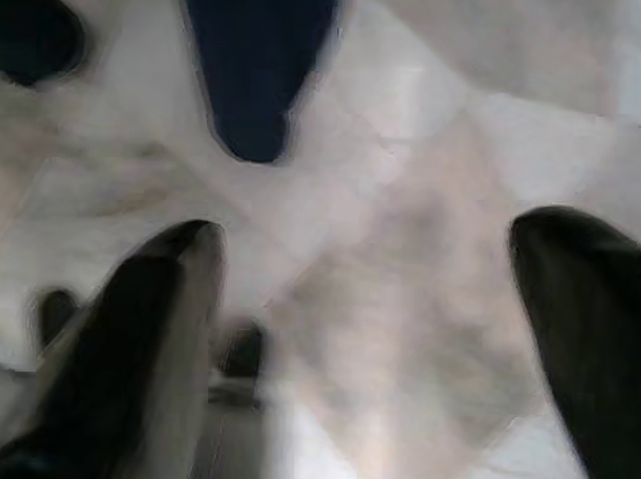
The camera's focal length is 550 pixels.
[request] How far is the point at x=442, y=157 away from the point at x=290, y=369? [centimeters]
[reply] about 31.3 centimeters
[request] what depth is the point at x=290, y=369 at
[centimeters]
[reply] about 66.1 centimeters
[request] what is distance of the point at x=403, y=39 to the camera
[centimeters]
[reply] about 65.6 centimeters
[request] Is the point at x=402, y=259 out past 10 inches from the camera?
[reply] yes
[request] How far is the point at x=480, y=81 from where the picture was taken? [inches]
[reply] about 26.0 inches
